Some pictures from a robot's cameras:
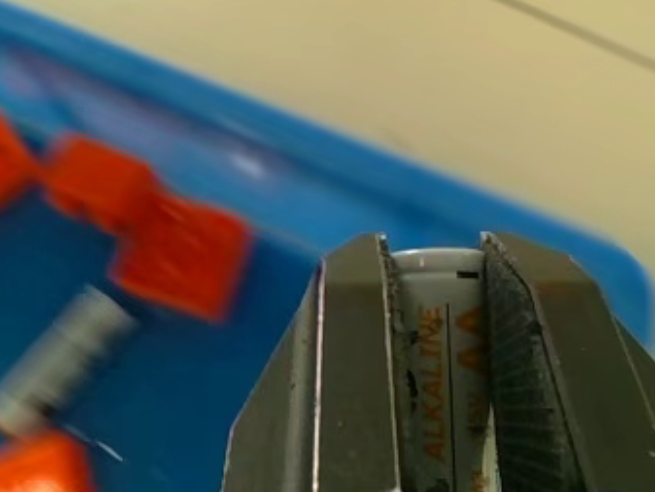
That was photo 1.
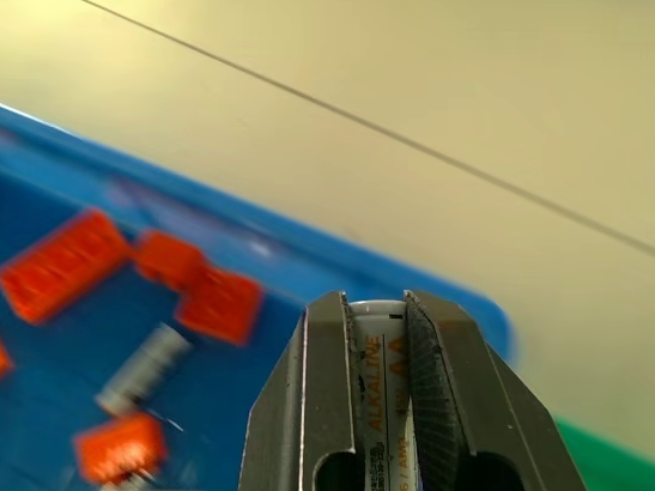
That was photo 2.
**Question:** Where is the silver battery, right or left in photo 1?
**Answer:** Left

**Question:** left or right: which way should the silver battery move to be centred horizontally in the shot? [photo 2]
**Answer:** Right

